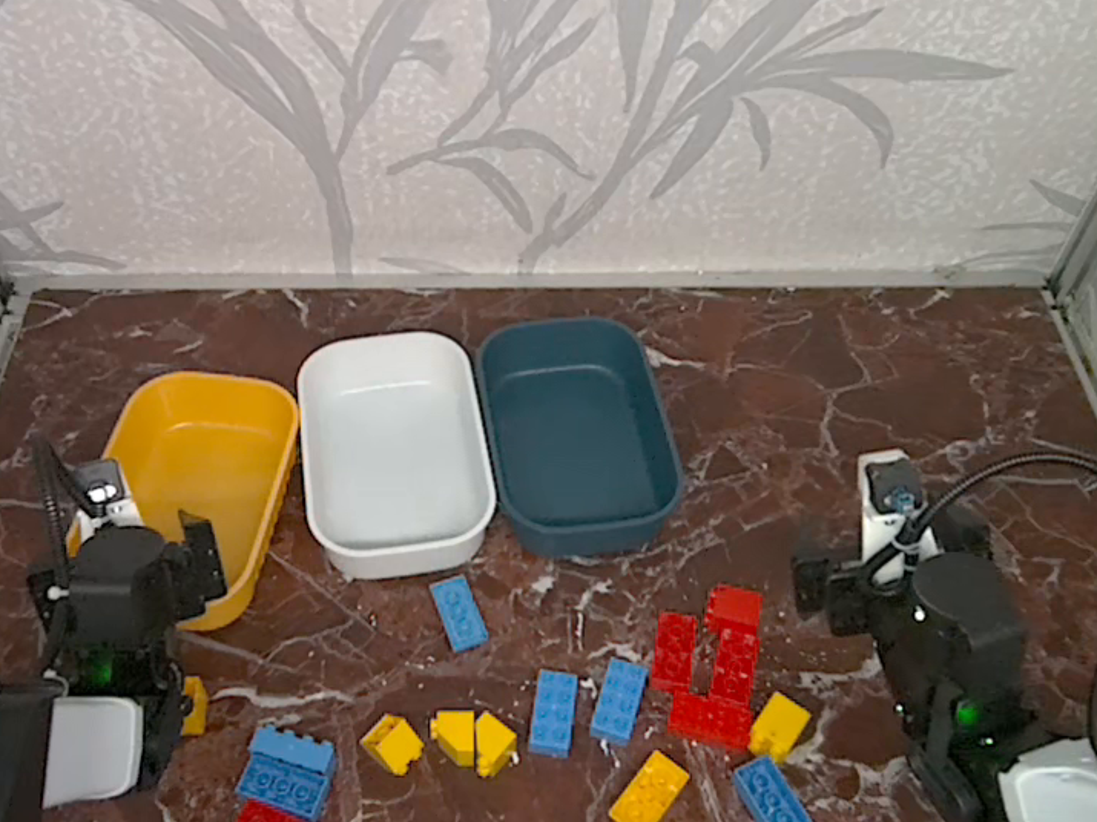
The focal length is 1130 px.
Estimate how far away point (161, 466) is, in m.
1.078
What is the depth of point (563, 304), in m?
1.214
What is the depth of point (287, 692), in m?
0.931
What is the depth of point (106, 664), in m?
0.735
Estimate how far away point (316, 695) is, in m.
0.934
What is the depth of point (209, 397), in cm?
104.6
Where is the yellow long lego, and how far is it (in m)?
(655, 784), 0.870 m
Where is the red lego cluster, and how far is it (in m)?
(720, 715), 0.902 m
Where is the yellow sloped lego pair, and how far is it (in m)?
(471, 739), 0.877 m
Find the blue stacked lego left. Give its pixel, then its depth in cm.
(284, 770), 87.5 cm
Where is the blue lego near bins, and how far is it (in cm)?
(457, 604), 98.2 cm
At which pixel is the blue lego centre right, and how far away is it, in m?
(616, 709), 0.910 m
